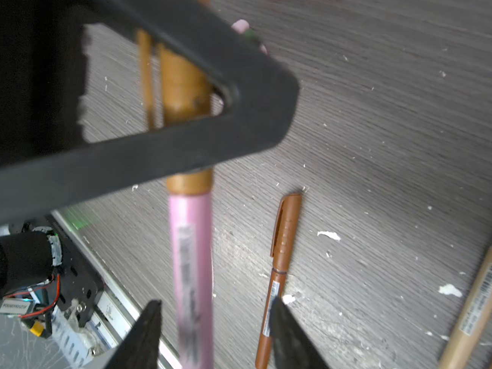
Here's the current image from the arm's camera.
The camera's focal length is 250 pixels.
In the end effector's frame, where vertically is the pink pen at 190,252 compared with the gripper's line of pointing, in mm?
up by 39 millimetres

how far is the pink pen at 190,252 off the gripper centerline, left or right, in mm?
left by 6 millimetres

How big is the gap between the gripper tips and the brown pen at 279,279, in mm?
118 millimetres

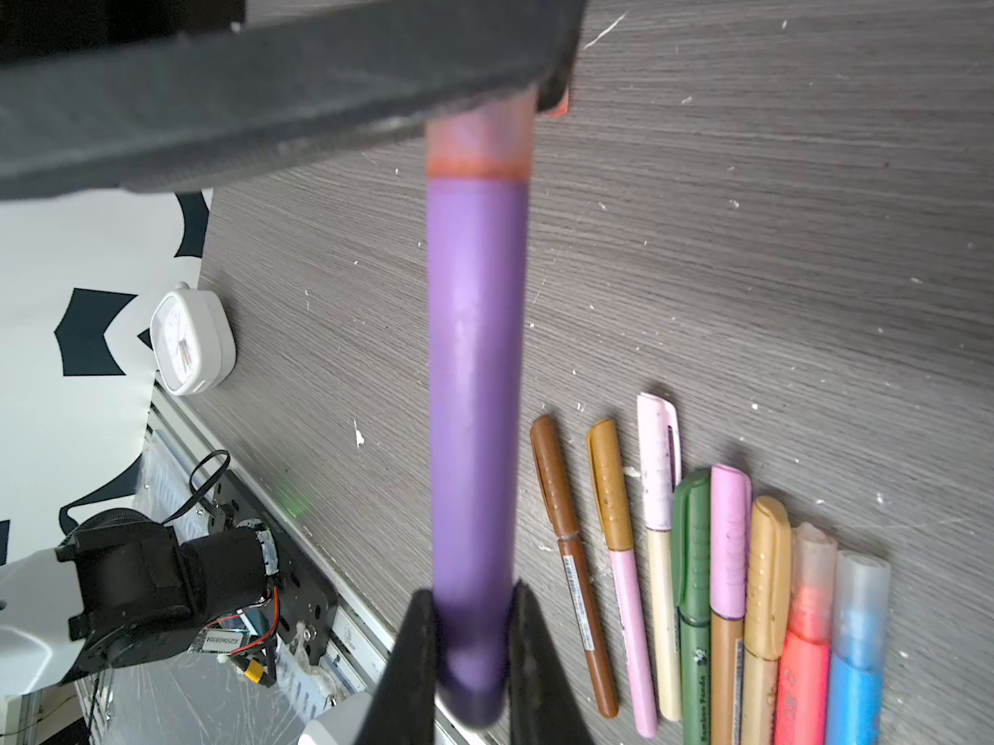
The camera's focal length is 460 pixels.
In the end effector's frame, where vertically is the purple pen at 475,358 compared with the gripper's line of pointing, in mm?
up by 55 millimetres

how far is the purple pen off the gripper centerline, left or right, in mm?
right by 1 millimetre

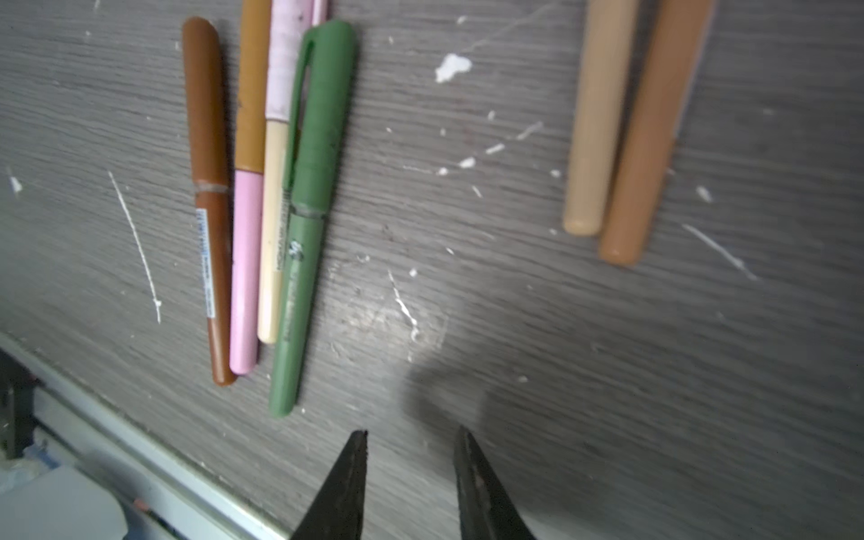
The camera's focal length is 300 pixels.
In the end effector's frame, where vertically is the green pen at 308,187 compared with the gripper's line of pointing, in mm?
up by 65 millimetres

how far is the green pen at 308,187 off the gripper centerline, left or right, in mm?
left by 35 millimetres

